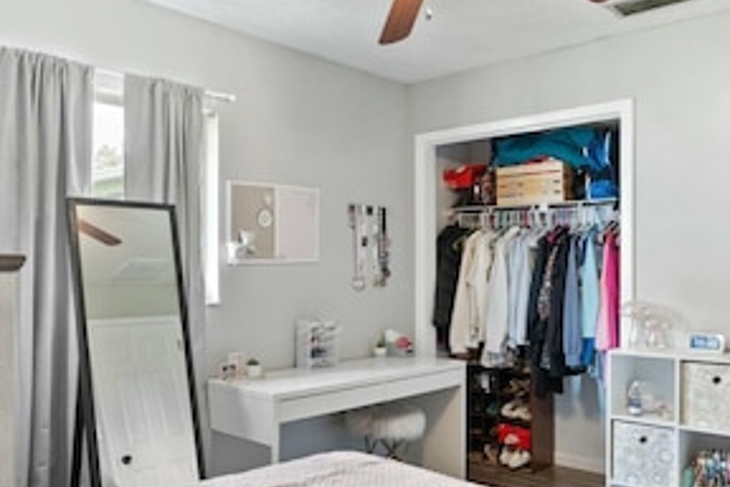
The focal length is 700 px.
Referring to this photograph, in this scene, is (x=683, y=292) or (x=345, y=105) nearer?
(x=683, y=292)

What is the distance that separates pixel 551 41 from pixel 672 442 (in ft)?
6.64

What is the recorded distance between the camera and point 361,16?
10.5 ft

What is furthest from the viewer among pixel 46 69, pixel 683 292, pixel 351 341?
pixel 351 341

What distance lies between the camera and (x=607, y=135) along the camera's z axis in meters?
4.00

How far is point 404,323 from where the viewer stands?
170 inches

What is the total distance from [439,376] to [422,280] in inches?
30.8

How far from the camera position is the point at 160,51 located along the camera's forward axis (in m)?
3.14

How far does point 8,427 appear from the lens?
2.11 metres

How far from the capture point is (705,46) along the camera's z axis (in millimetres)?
3234

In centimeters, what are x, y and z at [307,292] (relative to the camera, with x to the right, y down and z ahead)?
(-31, 27, 374)

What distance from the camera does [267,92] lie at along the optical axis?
141 inches

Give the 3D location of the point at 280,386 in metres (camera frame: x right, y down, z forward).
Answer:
(-0.38, 0.64, 3.07)

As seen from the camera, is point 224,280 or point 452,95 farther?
point 452,95

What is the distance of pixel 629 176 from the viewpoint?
3.45 metres

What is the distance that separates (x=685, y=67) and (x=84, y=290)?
112 inches

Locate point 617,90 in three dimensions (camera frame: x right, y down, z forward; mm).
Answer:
(1261, -763, 3503)

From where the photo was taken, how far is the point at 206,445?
302 centimetres

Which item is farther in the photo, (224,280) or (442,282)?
(442,282)

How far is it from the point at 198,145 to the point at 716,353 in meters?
2.44

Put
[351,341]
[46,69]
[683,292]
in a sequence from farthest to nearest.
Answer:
[351,341], [683,292], [46,69]

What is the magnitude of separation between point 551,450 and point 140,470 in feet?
9.59

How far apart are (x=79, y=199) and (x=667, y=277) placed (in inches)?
105
